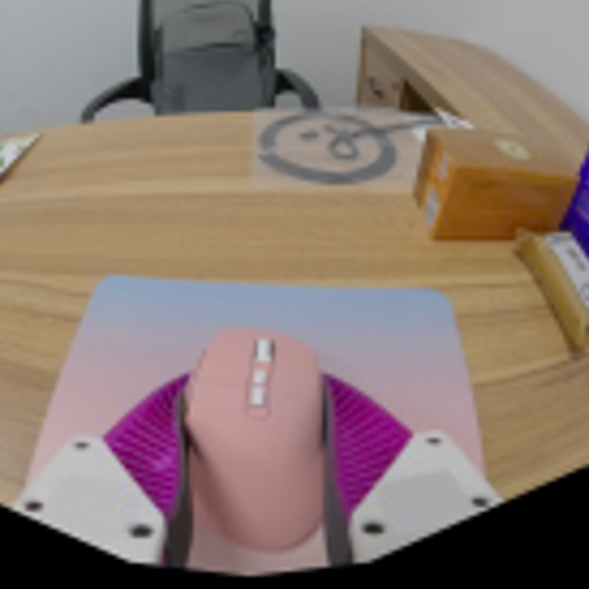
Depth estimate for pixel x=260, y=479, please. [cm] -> The depth is 11.7 cm.
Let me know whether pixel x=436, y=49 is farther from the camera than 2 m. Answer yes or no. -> No
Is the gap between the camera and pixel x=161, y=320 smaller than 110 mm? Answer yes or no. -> No
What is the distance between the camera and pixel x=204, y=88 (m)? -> It's about 0.855 m away.
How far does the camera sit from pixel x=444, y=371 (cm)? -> 22.7 cm or so.
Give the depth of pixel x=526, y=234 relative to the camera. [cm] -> It's about 28.6 cm away.
